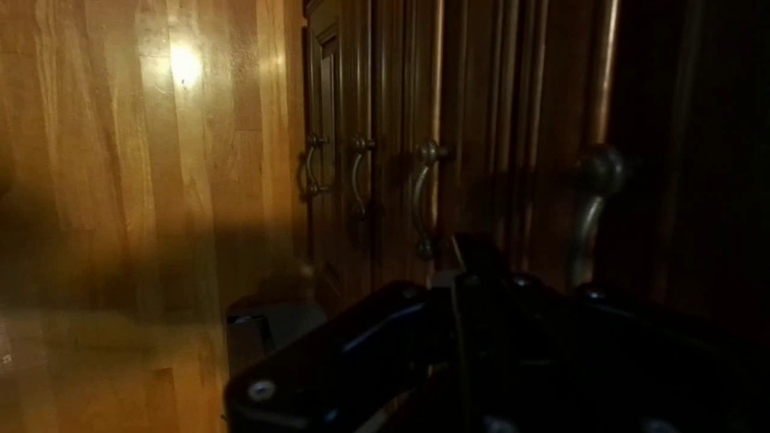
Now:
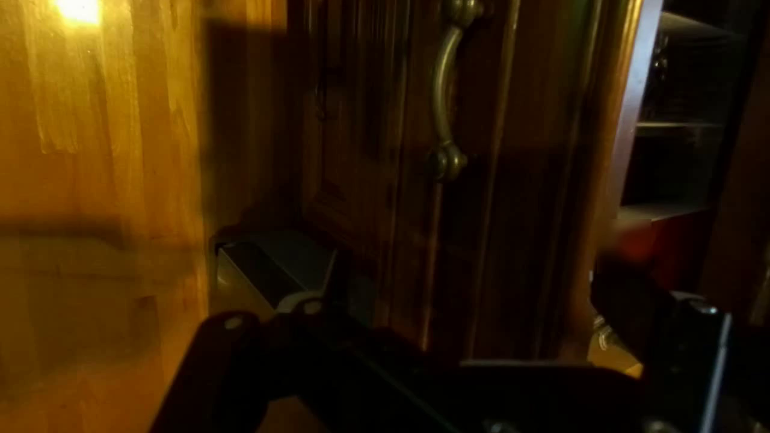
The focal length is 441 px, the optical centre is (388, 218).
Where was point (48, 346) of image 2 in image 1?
[67, 416]
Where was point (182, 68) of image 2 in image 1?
[195, 140]
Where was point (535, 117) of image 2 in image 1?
[480, 228]
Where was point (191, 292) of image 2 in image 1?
[208, 364]
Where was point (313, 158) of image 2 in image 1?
[319, 230]
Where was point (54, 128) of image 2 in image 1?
[72, 207]
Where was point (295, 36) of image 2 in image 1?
[307, 100]
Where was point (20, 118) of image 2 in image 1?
[41, 199]
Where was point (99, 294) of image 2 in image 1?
[115, 366]
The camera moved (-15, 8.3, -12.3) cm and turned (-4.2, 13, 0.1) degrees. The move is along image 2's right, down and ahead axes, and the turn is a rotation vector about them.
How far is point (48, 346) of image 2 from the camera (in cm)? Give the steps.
Match in image 1: (67, 416)
Lens distortion: small
Corrected for the turn = (67, 416) rotated by (4.2, -13, -0.1) degrees = (-103, 419)
Disparity in x = -103 - 48 = -151 px
Pixels from centre = -103 - 388 = -491 px
Depth = (focal length × move right - pixels from centre × move ahead) / disparity = (441 × (-15) - (-491) × (-12.3)) / (-151) = (-6615 - 6039.3) / (-151) = -12654.3 / (-151) = 83.8 cm
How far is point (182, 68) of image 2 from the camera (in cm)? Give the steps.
Match in image 1: (195, 140)
Lens distortion: small
Corrected for the turn = (195, 140) rotated by (4.2, -13, -0.1) degrees = (55, 93)
Disparity in x = 55 - 182 = -127 px
Pixels from centre = 55 - 388 = -333 px
Depth = (focal length × move right - pixels from centre × move ahead) / disparity = (441 × (-15) - (-333) × (-12.3)) / (-127) = (-6615 - 4095.9) / (-127) = -10710.9 / (-127) = 84.3 cm
